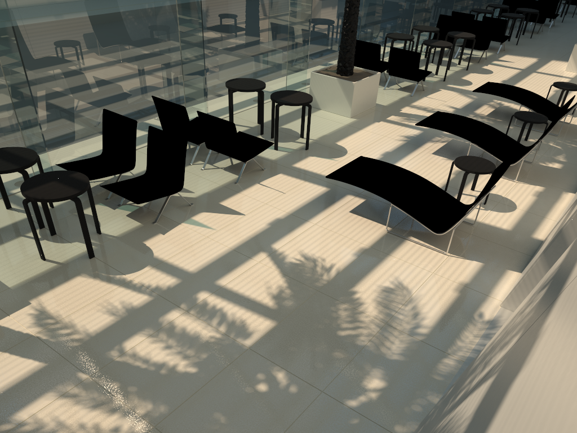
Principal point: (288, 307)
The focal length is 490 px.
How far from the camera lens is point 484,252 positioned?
600cm

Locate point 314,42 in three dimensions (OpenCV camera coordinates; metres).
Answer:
(0.54, -5.62, 10.38)

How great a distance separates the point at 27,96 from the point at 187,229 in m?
2.40

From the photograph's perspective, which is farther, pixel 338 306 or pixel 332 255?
pixel 332 255

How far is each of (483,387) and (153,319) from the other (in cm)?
356

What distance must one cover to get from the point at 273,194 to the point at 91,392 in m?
3.92

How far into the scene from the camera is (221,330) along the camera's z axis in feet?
15.5

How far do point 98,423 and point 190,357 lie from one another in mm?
956

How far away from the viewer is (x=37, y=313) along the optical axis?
4.78 meters

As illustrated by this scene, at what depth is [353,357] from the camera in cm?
452

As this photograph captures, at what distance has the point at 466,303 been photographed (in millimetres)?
5212

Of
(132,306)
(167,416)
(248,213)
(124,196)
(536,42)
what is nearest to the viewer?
(167,416)

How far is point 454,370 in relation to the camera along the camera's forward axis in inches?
175

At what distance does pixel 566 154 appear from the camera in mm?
8585

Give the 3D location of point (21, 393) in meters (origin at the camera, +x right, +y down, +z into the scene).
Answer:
(-2.19, 0.70, 4.03)

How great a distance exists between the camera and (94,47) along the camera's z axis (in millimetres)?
6627

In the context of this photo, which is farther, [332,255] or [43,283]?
[332,255]

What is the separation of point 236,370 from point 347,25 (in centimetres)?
755

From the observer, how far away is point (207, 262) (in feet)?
18.3

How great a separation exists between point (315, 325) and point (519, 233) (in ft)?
11.0

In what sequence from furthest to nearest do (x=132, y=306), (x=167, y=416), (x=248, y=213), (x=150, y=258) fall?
(x=248, y=213), (x=150, y=258), (x=132, y=306), (x=167, y=416)

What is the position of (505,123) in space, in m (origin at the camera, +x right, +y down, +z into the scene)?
(4.27, -3.62, 9.66)
